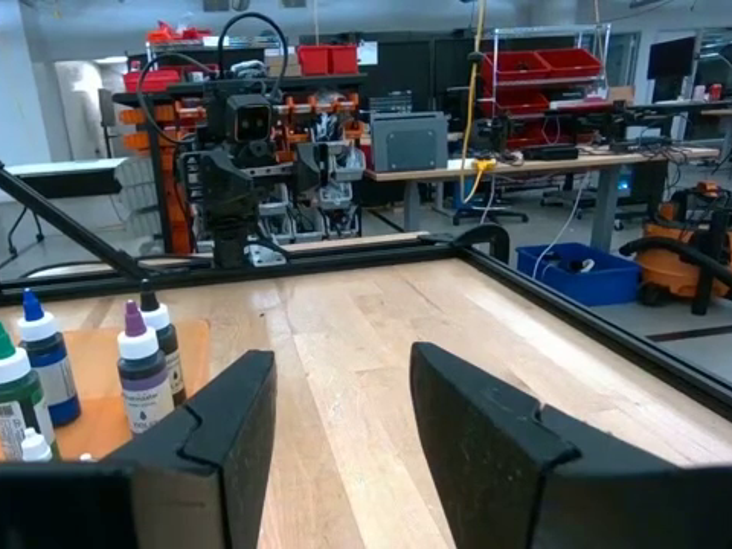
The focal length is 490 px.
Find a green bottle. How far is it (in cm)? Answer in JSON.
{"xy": [2, 400], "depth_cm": 29.7}
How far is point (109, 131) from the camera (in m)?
4.37
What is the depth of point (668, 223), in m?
2.39
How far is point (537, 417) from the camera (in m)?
0.07
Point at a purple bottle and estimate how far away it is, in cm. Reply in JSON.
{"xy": [139, 374], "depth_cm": 36.0}
